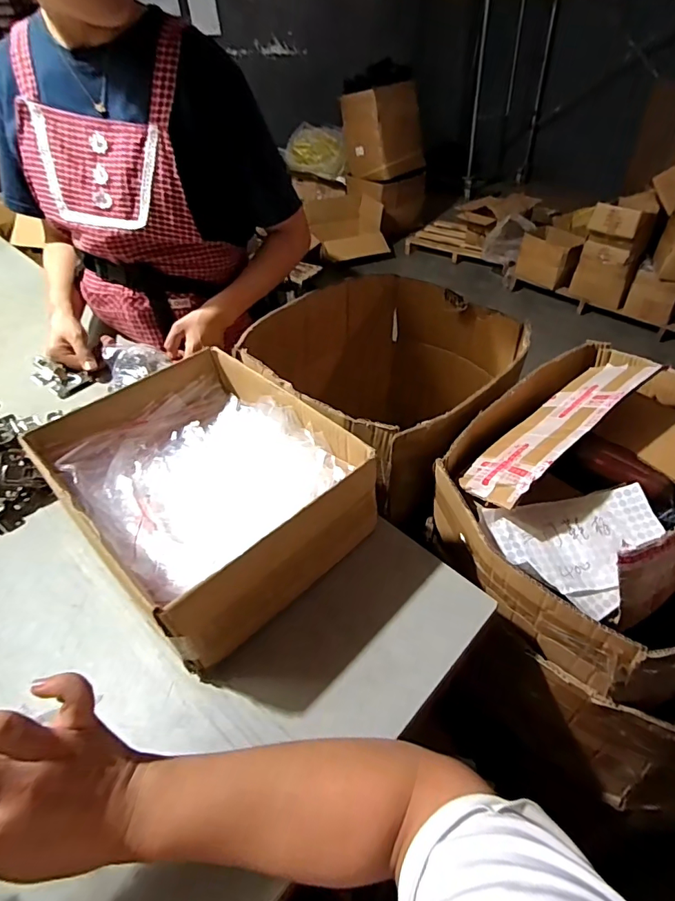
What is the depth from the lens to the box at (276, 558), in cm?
52.1
